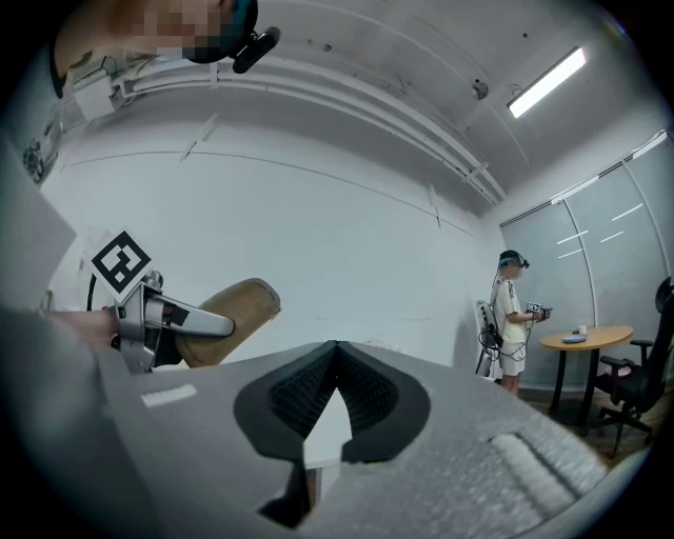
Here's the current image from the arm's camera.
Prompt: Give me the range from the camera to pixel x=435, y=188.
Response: 161.8 cm

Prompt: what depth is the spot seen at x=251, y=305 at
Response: 20.6 cm

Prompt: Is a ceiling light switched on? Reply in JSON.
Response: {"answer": "yes"}

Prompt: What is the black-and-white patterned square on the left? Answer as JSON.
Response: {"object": "fiducial marker"}

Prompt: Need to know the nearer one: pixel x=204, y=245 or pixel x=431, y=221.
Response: pixel x=204, y=245

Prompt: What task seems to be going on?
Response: Someone seems to be using hand-held grippers to handle a brown object over a grey surface.

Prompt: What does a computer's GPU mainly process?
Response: Graphics and parallel computations

